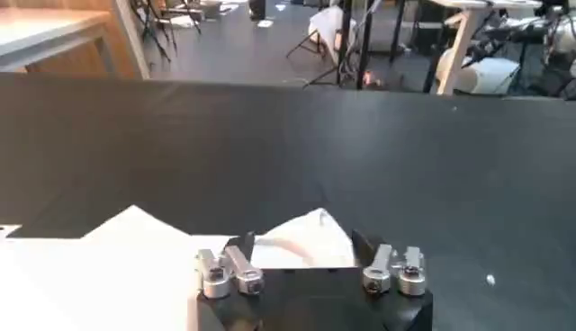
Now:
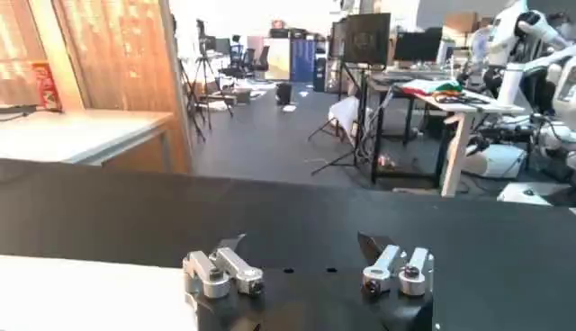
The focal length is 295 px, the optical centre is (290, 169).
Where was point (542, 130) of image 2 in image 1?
[559, 28]
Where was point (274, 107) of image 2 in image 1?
[247, 22]
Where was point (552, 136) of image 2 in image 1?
[569, 35]
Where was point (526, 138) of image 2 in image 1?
[538, 39]
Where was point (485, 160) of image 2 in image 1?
[476, 75]
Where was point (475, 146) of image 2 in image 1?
[471, 57]
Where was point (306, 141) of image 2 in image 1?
[284, 59]
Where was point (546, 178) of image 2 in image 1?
[535, 94]
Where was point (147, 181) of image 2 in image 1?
[53, 87]
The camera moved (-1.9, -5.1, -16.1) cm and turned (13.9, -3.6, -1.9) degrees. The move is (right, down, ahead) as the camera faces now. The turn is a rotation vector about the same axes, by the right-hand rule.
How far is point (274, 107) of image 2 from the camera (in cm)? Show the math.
Same point in image 1: (247, 22)
Lens distortion: small
With the camera's turn undone = (247, 22) rotated by (-13.9, 3.6, 1.9) degrees = (272, 103)
Disparity in y = 103 - 107 = -4 px, too small to triangulate
Depth by eye ≈ 526.5 cm
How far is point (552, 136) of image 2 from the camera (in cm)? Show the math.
Same point in image 1: (569, 35)
Lens distortion: small
With the camera's turn undone = (569, 35) rotated by (-13.9, 3.6, 1.9) degrees = (586, 118)
Disparity in x = 586 - 552 = 34 px
Pixels from centre = 586 - 290 = 296 px
Depth = (focal length × move right - pixels from centre × move ahead) / disparity = (295 × (-1.9) - 296 × (-16.1)) / 34 = (-560.5 - (-4765.6)) / 34 = 4205.1 / 34 = 123.7 cm
